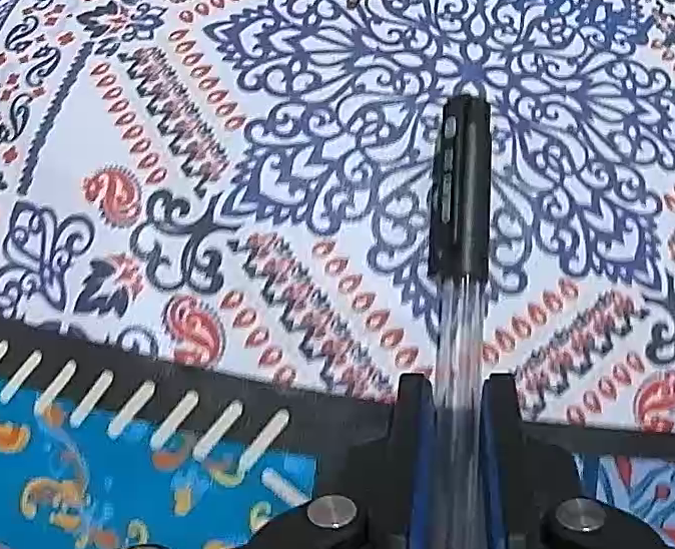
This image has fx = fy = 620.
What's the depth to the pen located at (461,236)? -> around 0.133 m
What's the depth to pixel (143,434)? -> around 0.126 m
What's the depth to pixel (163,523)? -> around 0.120 m
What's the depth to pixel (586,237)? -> around 0.142 m
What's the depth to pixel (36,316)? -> around 0.134 m
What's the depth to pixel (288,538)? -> around 0.079 m
